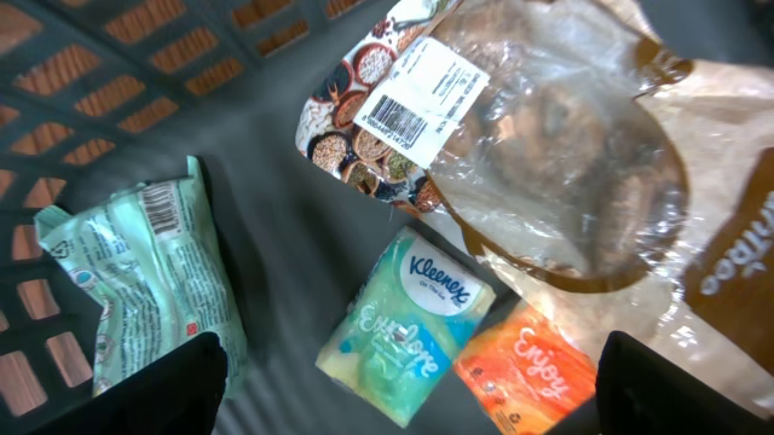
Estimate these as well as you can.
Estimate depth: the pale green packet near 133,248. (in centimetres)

18.1 centimetres

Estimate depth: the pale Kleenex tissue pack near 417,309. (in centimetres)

17.1 centimetres

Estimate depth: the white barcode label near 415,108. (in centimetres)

17.1 centimetres

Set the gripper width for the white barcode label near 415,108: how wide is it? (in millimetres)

37 millimetres

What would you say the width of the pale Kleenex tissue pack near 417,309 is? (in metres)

0.050 metres

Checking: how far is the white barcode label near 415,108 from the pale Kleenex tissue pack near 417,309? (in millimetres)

88 millimetres

